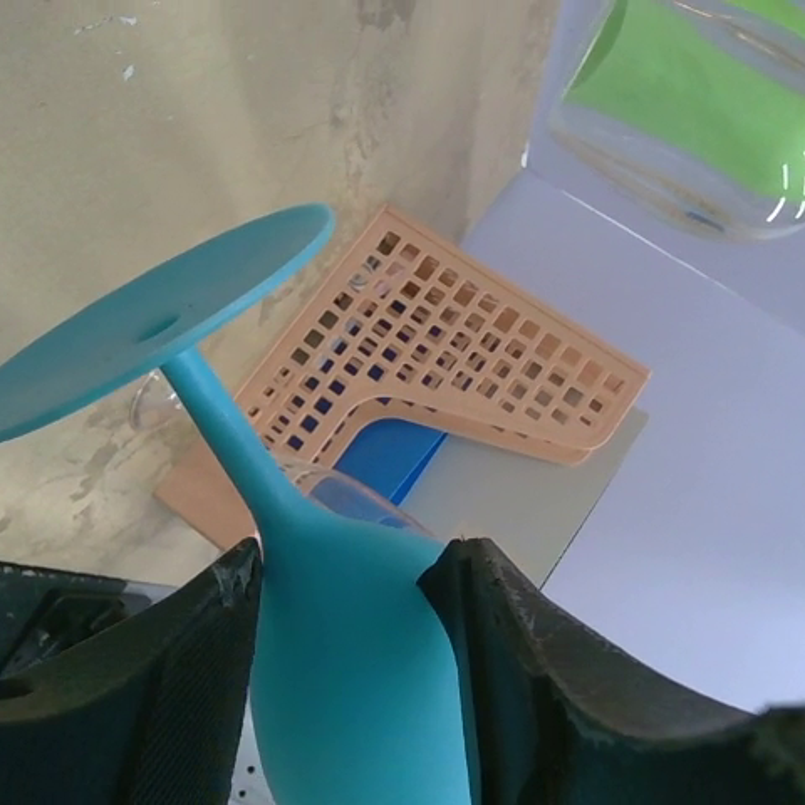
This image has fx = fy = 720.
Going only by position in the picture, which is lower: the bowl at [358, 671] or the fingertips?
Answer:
The bowl at [358, 671].
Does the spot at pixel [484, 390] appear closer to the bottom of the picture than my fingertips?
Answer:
No.
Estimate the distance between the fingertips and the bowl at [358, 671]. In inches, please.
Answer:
Around 1.1 inches.
